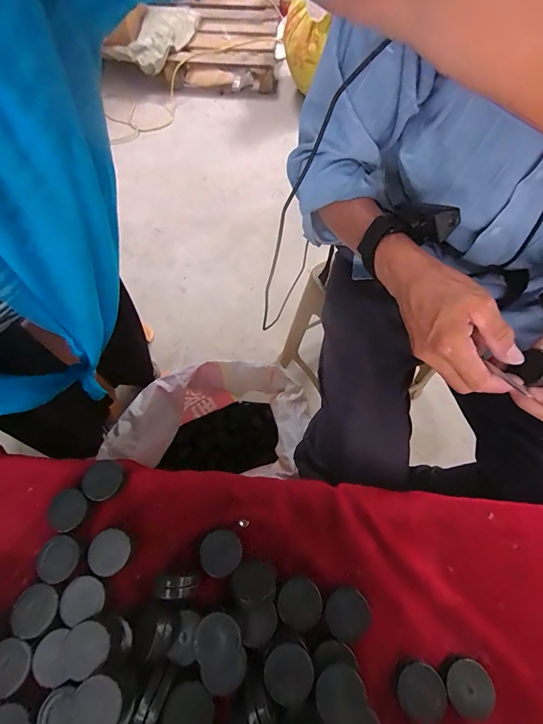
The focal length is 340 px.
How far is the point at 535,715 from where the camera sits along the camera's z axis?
23.4 cm

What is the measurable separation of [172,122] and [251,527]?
195.1cm

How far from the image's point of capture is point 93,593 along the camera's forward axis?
254mm

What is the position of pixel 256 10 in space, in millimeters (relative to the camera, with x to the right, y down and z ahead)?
(-75, -1801, 1730)

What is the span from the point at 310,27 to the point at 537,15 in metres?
1.695

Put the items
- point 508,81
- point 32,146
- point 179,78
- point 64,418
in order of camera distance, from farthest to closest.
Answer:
point 179,78 > point 64,418 > point 508,81 > point 32,146

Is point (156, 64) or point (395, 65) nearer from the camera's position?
point (395, 65)

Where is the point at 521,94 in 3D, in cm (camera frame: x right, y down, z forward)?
(16.5, -17.7, 22.3)

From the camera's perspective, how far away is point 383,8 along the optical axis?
0.645 ft

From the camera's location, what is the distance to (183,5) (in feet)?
5.679

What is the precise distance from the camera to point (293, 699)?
8.65 inches

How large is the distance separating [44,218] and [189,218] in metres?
1.362

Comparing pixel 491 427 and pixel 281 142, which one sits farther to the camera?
pixel 281 142

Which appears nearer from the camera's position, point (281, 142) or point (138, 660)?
point (138, 660)

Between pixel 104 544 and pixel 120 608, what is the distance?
0.047 m

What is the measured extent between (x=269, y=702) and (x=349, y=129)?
0.509m

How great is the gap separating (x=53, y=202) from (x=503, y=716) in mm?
445

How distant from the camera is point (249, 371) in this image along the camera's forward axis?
0.641m

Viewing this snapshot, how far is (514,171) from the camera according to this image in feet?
1.088

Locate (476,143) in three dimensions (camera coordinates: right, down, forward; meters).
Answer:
(0.208, -0.221, 0.342)

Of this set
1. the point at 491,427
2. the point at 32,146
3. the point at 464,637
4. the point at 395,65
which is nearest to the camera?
the point at 32,146

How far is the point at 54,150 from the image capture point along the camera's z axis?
17.9cm

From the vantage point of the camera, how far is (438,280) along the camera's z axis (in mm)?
304
